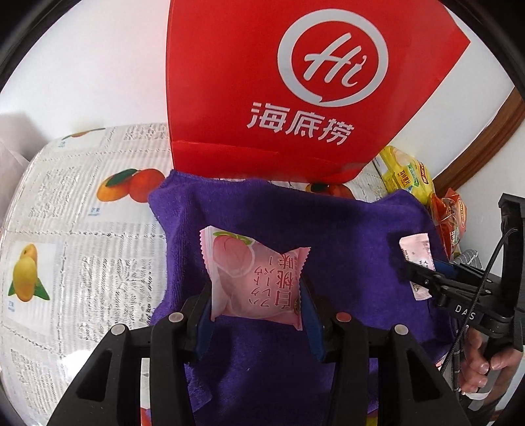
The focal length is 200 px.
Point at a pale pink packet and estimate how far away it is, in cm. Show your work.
Position in the image: (254, 280)
Edges: (247, 317), (255, 240)
Size in the image = sqrt((255 - 247)^2 + (317 - 240)^2) = 77 px
Real size ≈ 4.5 cm
Depth = focal length * real size / size in the image = 200 * 4.5 / 77 = 11.7 cm
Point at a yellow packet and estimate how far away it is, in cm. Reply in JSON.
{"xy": [400, 170], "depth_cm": 27.2}
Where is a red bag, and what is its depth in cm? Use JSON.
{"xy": [279, 89], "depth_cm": 12.0}
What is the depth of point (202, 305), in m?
0.084
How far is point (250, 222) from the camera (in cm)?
17.6
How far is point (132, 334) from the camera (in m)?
0.065
